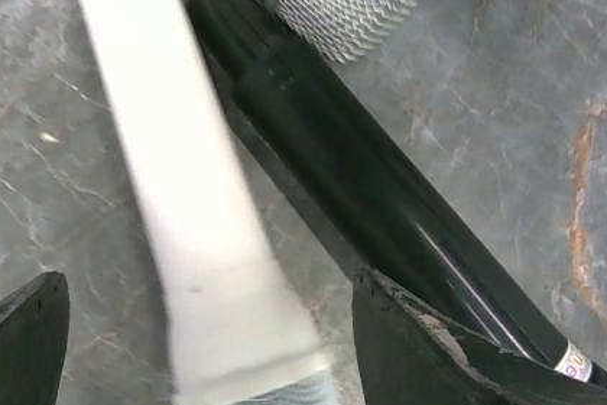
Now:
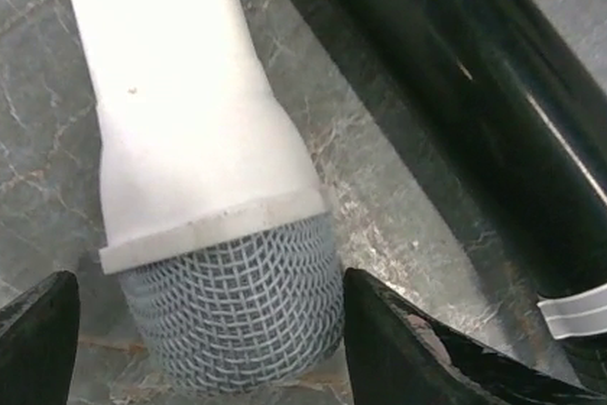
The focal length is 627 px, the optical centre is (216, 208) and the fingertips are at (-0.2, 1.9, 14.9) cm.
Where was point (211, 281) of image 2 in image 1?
out of view
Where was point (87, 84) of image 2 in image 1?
[147, 266]
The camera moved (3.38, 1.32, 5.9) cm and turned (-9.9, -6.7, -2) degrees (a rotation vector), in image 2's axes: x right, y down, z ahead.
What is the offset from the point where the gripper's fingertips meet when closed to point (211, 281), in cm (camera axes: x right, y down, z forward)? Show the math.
Match in image 1: out of view, so can't triangulate
Estimated depth ~ 11.5 cm
Right of the camera = (x - centre x) * depth / focal length = (211 - 216) * 11.5 / 627 = -0.1 cm
Down from the camera = (y - centre y) * depth / focal length = (281 - 208) * 11.5 / 627 = 1.3 cm
Offset = (right, down, depth) - fingertips = (-0.1, 1.3, 11.5) - (-0.2, 1.9, 14.9) = (0.1, -0.6, -3.4) cm
Would the fingertips close on that exact spot? no
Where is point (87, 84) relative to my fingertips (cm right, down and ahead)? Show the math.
Match in image 1: (147, 266)
Lens distortion: small
Without the rotation = (147, 266) rotated by (9.9, 6.7, 2) degrees = (221, 156)
Disparity in x = 221 - 87 = 134 px
Pixels from centre = 221 - 216 = 5 px
Depth = (focal length * move right - pixels from centre * move ahead) / disparity = (627 * 3.38 - 5 * 5.9) / 134 = (2119.26 - 29.5) / 134 = 2089.76 / 134 = 15.6 cm
Right of the camera = (x - centre x) * depth / focal length = (87 - 216) * 15.6 / 627 = -3.2 cm
Down from the camera = (y - centre y) * depth / focal length = (84 - 208) * 15.6 / 627 = -3.1 cm
Offset = (right, down, depth) - fingertips = (-3.2, -3.1, 15.6) - (-0.2, 1.9, 14.9) = (-3.0, -5.0, 0.7) cm
Would the fingertips close on that exact spot? no
